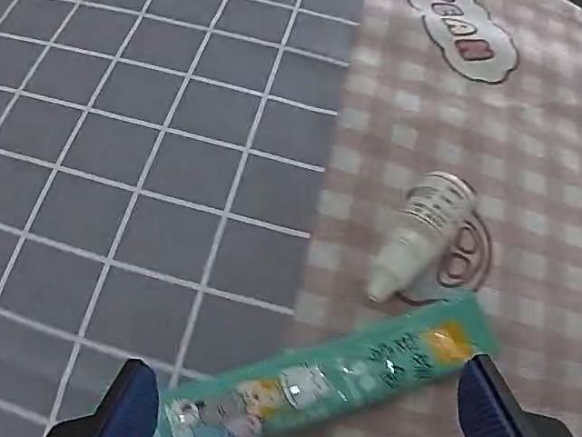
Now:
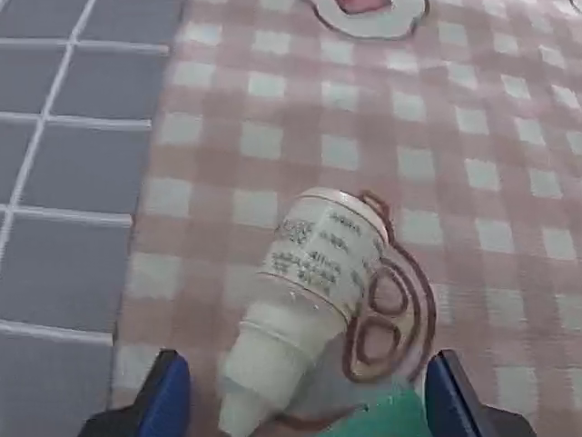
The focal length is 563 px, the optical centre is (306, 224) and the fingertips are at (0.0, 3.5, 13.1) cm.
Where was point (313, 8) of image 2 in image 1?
[442, 51]
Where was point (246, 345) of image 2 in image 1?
[391, 248]
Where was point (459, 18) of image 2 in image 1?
[538, 73]
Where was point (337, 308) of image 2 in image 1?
[443, 238]
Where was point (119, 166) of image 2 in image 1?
[315, 137]
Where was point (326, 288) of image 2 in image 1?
[439, 224]
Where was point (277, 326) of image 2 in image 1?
[410, 241]
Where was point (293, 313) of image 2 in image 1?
[420, 235]
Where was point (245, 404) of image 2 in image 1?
[384, 282]
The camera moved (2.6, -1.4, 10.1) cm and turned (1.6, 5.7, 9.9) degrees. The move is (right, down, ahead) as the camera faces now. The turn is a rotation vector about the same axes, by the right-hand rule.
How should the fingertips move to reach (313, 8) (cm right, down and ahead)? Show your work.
Match in image 1: (442, 51)
Lens distortion: significant, but it mostly cancels in the depth
Corrected for the turn = (442, 51) rotated by (-1.6, -5.7, -9.9) degrees = (354, 55)
Parallax in y = 55 - 8 = 47 px
Pixels from centre = 55 - 224 = -169 px
Depth = (focal length * move down - pixels from centre * move ahead) / parallax = (563 * (-1.4) - (-169) * 10.1) / 47 = (-788.2 - (-1706.9)) / 47 = 918.7 / 47 = 19.5 cm
Right of the camera ≈ 0.2 cm
Down from the camera ≈ -7.9 cm
Offset = (right, down, depth) - fingertips = (0.2, -7.9, 19.5) - (0.0, 3.5, 13.1) = (0.2, -11.4, 6.4) cm
If I closed now, would that point be between the fingertips? no
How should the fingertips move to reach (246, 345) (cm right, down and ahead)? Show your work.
Match in image 1: (391, 248)
Lens distortion: small
Corrected for the turn = (391, 248) rotated by (-1.6, -5.7, -9.9) degrees = (339, 253)
Parallax in x = 339 - 246 = 93 px
Pixels from centre = 339 - 306 = 33 px
Depth = (focal length * move right - pixels from centre * move ahead) / parallax = (563 * 2.6 - 33 * 10.1) / 93 = (1463.8 - 333.3) / 93 = 1130.5 / 93 = 12.2 cm
Right of the camera = (x - centre x) * depth / focal length = (246 - 306) * 12.2 / 563 = -1.3 cm
Down from the camera = (y - centre y) * depth / focal length = (345 - 224) * 12.2 / 563 = 2.6 cm
Offset = (right, down, depth) - fingertips = (-1.3, 2.6, 12.2) - (0.0, 3.5, 13.1) = (-1.3, -0.9, -0.9) cm
If I closed now, would that point be between the fingertips? yes
